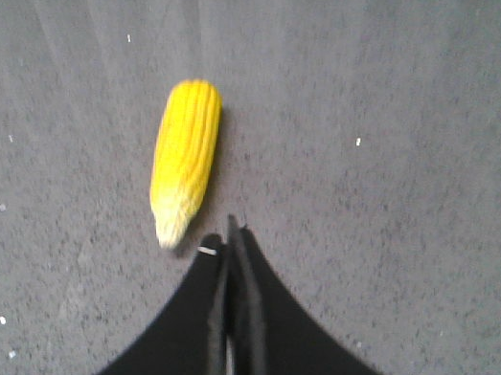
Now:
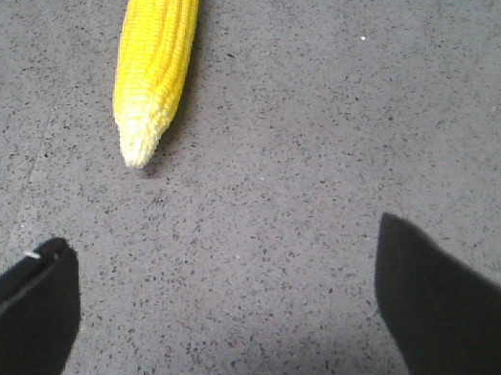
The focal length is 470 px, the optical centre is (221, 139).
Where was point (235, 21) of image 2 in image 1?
[249, 130]
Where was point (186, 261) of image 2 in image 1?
hidden
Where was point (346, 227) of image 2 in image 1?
[351, 299]
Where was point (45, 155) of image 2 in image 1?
[91, 240]
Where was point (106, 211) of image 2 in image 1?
[142, 287]
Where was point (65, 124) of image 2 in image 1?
[108, 215]
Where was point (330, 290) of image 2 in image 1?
hidden
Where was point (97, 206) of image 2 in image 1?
[134, 282]
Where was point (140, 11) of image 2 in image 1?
[173, 122]
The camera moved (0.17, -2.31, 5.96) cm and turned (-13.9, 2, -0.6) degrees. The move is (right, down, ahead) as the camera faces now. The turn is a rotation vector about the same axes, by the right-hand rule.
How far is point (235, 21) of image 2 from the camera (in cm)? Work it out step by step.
In image 1: (249, 130)
Lens distortion: small
With the camera's turn undone = (249, 130) rotated by (13.9, -2, 0.6) degrees = (234, 13)
Disparity in y = 13 - 21 = -8 px, too small to triangulate
Depth by eye ≈ 38.6 cm
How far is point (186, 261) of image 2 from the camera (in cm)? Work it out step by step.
In image 1: hidden, so can't triangulate
Depth by eye ≈ 26.9 cm
